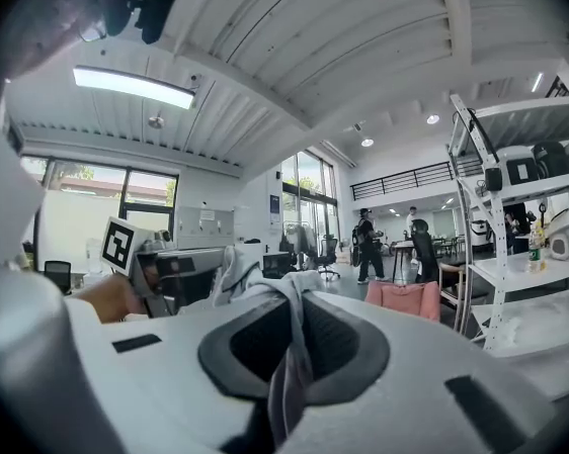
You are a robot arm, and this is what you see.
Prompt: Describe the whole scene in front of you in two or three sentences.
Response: A large white and black piece of equipment with a strip of grey fabric lying over it fills the foreground. Behind it is a high-ceilinged room with big windows, desks and office chairs, with a white shelving unit on the right and a black-and-white square marker on the left. A person in dark clothes is standing further back, below a railing on an upper level.

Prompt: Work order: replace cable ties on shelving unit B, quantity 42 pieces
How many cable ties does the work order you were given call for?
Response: The work order calls for 42 pieces.

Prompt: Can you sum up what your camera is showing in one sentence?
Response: It's a wide-angle view of a bright, open workspace with a ribbed white ceiling, office chairs, a shelving unit and a few people in the background.

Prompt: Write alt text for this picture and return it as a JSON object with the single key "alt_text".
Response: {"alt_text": "Fisheye view of a bright workshop-style office with grey fabric draped over white and black equipment in front, and chairs, shelves and people behind."}

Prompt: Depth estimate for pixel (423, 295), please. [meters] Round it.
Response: 1.0

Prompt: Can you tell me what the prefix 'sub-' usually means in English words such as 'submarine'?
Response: The prefix 'sub-' usually means 'under' or 'below'.

